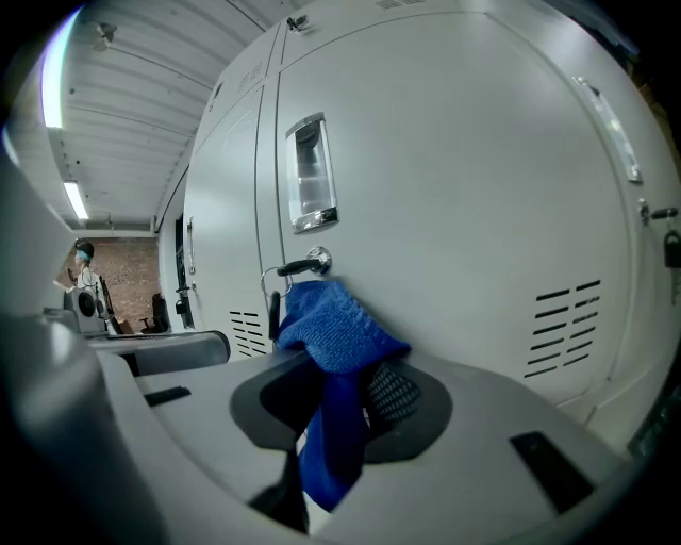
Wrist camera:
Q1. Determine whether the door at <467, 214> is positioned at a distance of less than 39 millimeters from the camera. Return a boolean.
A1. false

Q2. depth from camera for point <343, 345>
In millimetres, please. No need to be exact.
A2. 76 millimeters

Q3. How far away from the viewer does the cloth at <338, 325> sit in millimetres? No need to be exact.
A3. 77 millimeters

